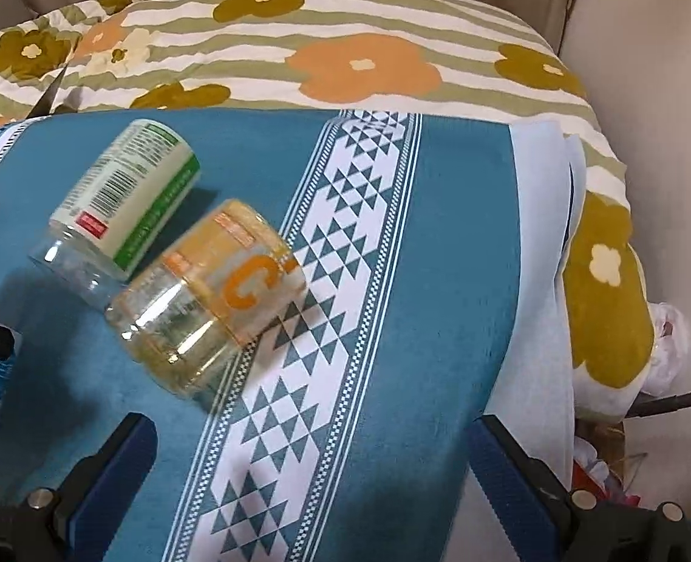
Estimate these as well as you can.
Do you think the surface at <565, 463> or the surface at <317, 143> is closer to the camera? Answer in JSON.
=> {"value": "surface at <565, 463>"}
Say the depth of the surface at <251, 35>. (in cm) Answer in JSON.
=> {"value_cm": 69.6}
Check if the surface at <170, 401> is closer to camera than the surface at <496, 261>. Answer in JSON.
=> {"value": true}
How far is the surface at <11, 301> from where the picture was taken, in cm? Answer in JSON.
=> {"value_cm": 19.7}
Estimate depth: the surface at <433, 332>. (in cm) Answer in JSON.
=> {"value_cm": 18.8}
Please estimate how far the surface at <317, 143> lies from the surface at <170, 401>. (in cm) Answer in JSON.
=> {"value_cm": 19.6}
